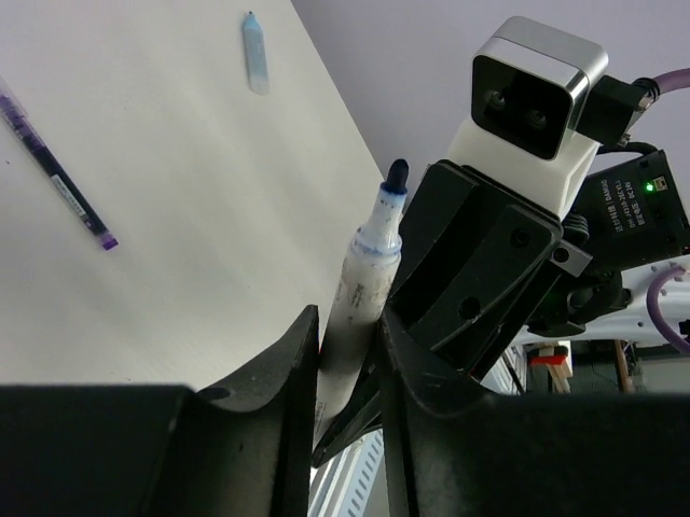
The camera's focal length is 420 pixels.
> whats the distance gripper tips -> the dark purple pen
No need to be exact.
about 27 centimetres
